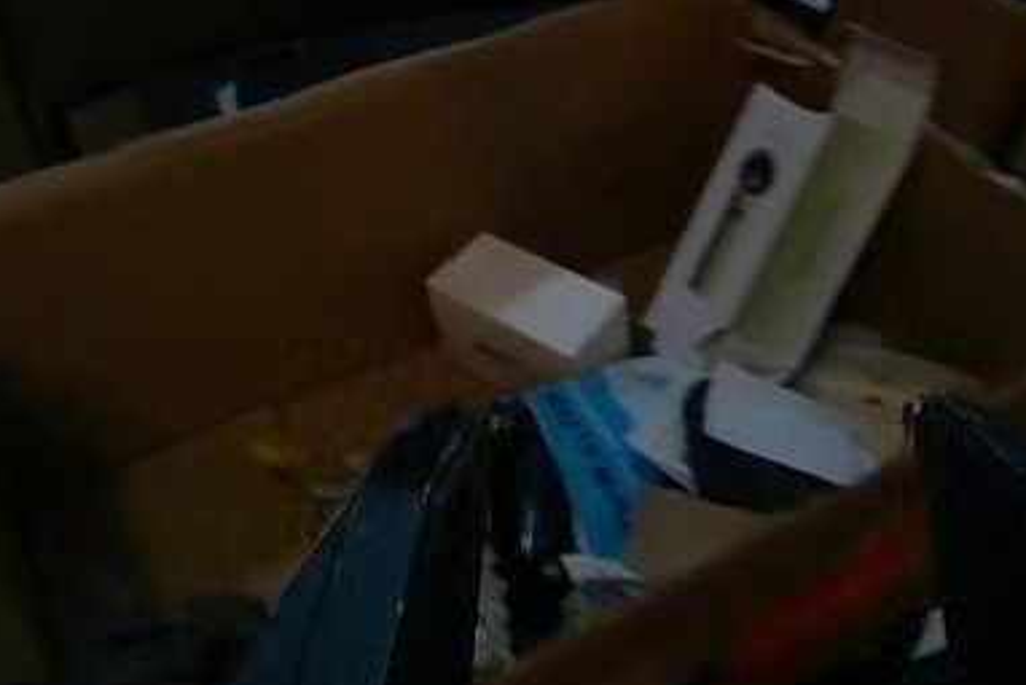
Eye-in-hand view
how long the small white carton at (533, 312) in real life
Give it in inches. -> 4 inches
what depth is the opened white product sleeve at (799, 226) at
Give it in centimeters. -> 52 centimeters
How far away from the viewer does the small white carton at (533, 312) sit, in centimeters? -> 55 centimeters
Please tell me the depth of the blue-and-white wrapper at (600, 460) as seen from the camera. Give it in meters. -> 0.50 meters
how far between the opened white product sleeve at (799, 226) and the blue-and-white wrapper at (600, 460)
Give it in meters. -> 0.14 meters
